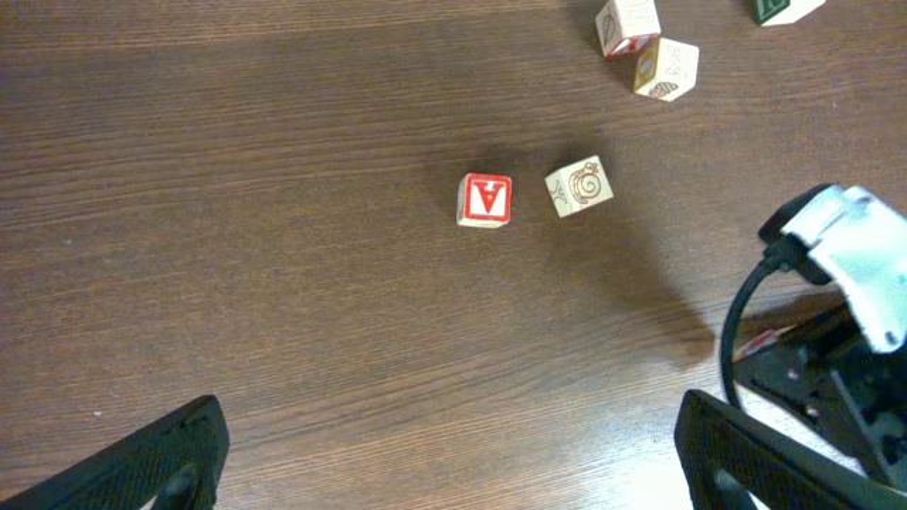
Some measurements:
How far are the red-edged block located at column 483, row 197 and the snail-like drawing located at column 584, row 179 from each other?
My estimate is 7 centimetres.
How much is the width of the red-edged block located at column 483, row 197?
Somewhere near 3 centimetres.
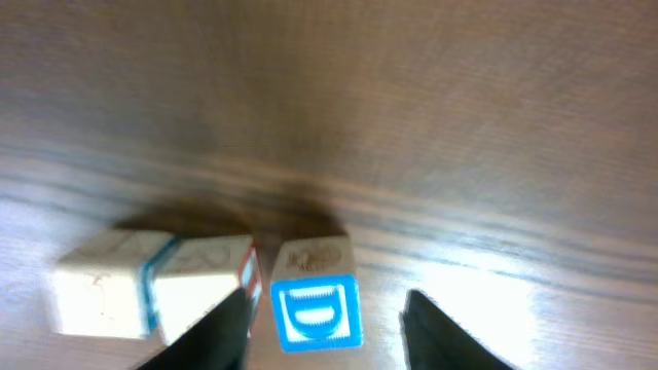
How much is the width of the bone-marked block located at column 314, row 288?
Somewhere near 3 centimetres.
